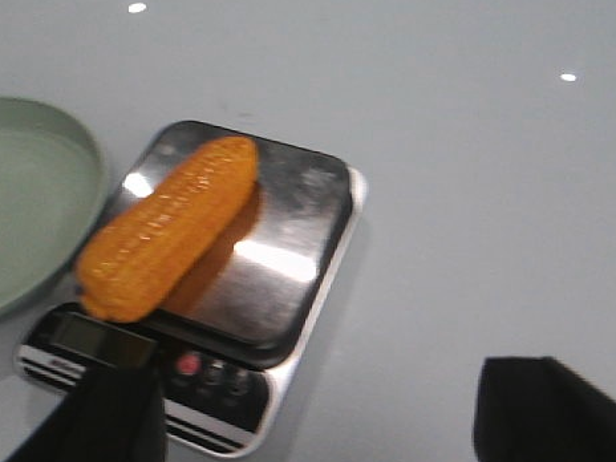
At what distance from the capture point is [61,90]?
52.9cm

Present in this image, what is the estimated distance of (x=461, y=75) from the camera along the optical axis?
522 millimetres

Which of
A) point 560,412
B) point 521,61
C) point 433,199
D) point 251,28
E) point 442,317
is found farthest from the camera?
point 251,28

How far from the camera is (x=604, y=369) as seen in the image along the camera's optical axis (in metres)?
0.364

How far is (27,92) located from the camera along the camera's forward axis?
0.530 metres

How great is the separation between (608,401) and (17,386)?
0.351 meters

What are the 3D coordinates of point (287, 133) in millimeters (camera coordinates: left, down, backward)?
(15, -73, -488)

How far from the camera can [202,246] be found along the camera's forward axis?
0.360m

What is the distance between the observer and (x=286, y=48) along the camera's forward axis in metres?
0.552

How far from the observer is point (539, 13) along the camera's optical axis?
568mm

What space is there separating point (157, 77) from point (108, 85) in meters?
0.040

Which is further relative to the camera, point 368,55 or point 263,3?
point 263,3

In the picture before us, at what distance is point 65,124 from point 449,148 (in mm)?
276

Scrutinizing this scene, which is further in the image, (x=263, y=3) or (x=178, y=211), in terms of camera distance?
(x=263, y=3)

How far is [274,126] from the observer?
0.494 meters

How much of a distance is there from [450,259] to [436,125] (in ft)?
0.401

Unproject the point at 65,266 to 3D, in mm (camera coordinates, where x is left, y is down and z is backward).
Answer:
(143, 21, -387)

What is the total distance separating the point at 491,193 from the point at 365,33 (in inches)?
7.84

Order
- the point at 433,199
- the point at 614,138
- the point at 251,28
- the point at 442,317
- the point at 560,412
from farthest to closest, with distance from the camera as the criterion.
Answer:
the point at 251,28, the point at 614,138, the point at 433,199, the point at 442,317, the point at 560,412

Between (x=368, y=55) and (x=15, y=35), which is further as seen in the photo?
(x=15, y=35)

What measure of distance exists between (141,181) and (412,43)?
10.57 inches

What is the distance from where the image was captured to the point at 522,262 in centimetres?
40.9

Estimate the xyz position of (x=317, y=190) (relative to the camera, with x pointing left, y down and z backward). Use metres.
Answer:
(-0.006, -0.025, -0.401)
